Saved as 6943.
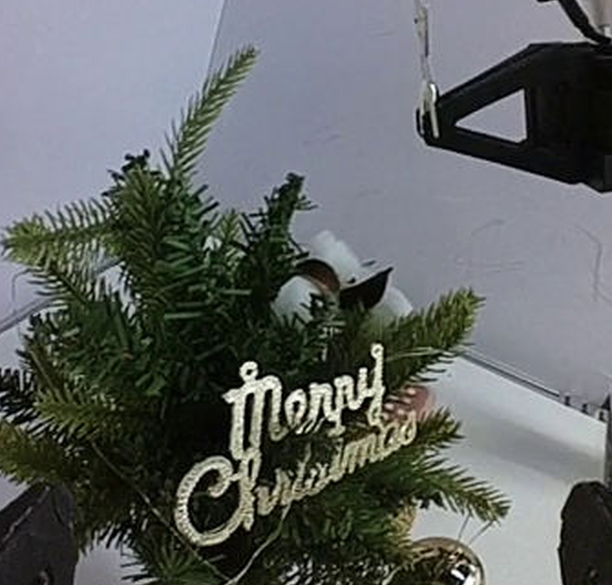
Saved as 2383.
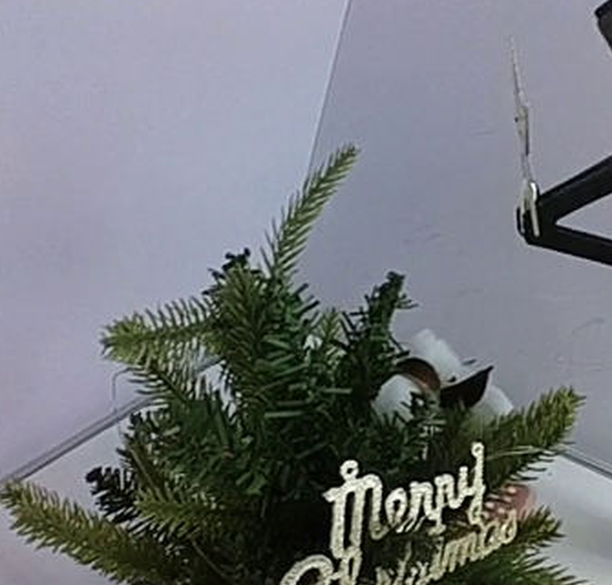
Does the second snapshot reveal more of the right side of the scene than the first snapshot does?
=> no
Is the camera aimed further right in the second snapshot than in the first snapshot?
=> no
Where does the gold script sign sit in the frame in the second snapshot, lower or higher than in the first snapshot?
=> lower
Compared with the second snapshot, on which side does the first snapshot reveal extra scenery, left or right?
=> right
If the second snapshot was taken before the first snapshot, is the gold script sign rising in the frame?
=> yes
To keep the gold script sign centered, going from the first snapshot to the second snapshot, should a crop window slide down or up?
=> down
